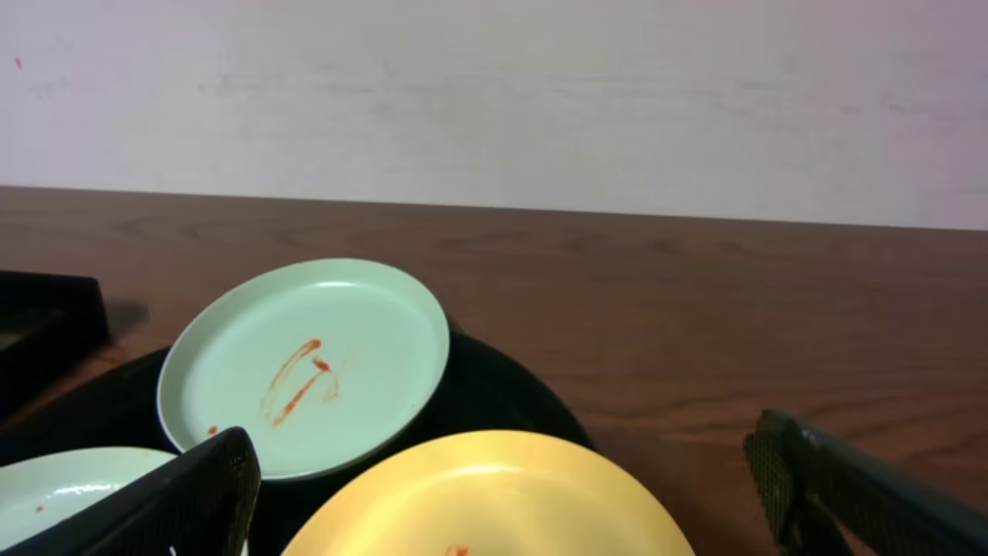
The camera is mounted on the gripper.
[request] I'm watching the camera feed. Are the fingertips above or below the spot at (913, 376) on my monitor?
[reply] Below.
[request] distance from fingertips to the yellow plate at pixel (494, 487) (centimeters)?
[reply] Roughly 17.9 cm.
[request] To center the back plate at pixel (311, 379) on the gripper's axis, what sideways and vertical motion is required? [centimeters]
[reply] Left by 11.9 cm and down by 12.7 cm.
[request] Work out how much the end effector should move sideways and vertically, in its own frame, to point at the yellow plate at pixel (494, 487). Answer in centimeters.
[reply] Right by 0.2 cm and down by 13.5 cm.
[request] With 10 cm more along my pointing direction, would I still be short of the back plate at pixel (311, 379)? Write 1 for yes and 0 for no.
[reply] 1
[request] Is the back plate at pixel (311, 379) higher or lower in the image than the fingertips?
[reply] Higher.
